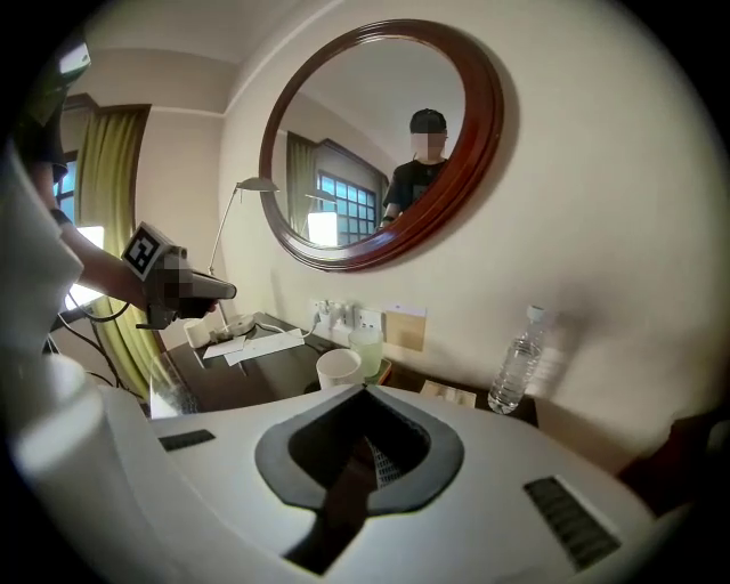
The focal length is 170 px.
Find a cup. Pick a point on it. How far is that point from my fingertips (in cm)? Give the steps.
Where the fingertips would meet: at (357, 376), depth ~ 10.7 cm
Cup: at (339, 366), depth ~ 31.0 cm
Ahead = object depth - fingertip depth = 31.0 - 10.7 = 20.3 cm
Right of the fingertips ~ -4.8 cm
Down from the fingertips ~ 8.1 cm
Straight-line distance = sqrt(ahead**2 + right**2 + down**2) = sqrt(20.3**2 + (-4.8)**2 + 8.1**2) = 22.4 cm
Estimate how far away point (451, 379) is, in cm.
37.7
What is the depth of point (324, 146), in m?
0.396
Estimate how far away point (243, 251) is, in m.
0.828
